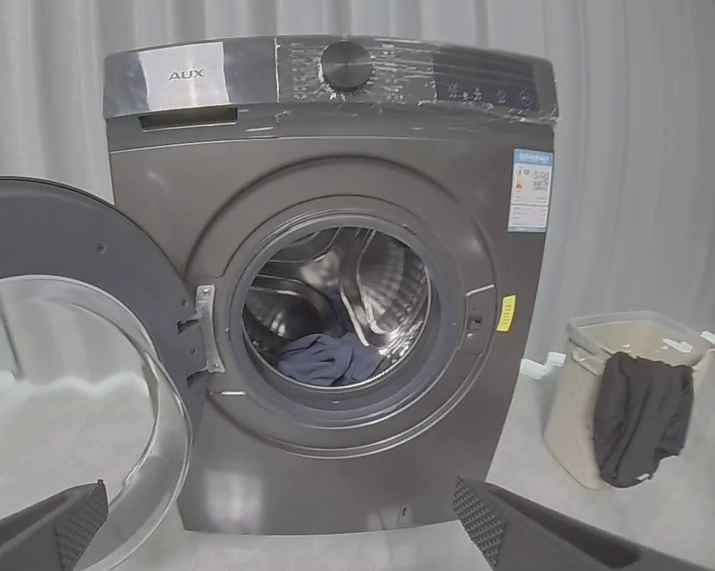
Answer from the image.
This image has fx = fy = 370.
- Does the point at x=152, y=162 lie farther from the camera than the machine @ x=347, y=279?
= no
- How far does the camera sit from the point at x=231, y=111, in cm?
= 39.5
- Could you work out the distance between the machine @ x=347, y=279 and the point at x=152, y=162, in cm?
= 48.0
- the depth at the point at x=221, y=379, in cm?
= 50.9
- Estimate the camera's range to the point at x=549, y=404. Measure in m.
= 1.141
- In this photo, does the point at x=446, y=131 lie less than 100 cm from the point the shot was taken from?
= yes
